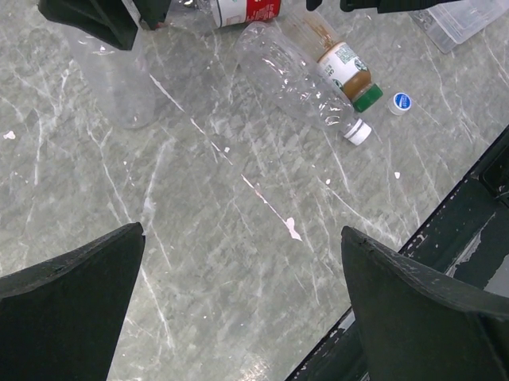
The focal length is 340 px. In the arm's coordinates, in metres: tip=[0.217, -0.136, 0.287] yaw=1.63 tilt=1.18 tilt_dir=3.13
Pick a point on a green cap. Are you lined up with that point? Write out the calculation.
Green cap: pixel (371, 95)
Spot straight below the gripper: (209, 270)
Gap right in the picture: about 0.204 m
Gap up in the picture: about 0.235 m
Picture right, in the arm's axes = (cos(yaw), sin(yaw)) = (cos(1.63), sin(1.63)) = (-0.059, 0.998)
Picture up, in the arm's axes = (-sin(yaw), cos(yaw)) = (-0.998, -0.059)
Move = gap right * picture right + gap up * picture up = 0.204 * (-0.059, 0.998) + 0.235 * (-0.998, -0.059) = (-0.247, 0.190) m
Target = tip + move = (0.217, -0.136) + (-0.247, 0.190) = (-0.030, 0.054) m
Distance to move = sqrt((-0.247)^2 + 0.190^2) = 0.312 m
Lined up (within 0.02 m)? 0.312 >= 0.02, so no
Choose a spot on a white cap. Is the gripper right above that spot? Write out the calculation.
White cap: pixel (360, 131)
Spot straight below the gripper: (209, 270)
Gap right in the picture: about 0.184 m
Gap up in the picture: about 0.179 m
Picture right, in the arm's axes = (cos(yaw), sin(yaw)) = (cos(1.63), sin(1.63)) = (-0.059, 0.998)
Picture up, in the arm's axes = (-sin(yaw), cos(yaw)) = (-0.998, -0.059)
Move = gap right * picture right + gap up * picture up = 0.184 * (-0.059, 0.998) + 0.179 * (-0.998, -0.059) = (-0.189, 0.173) m
Target = tip + move = (0.217, -0.136) + (-0.189, 0.173) = (0.028, 0.037) m
Distance to move = sqrt((-0.189)^2 + 0.173^2) = 0.256 m
Lined up (within 0.02 m)? 0.256 >= 0.02, so no
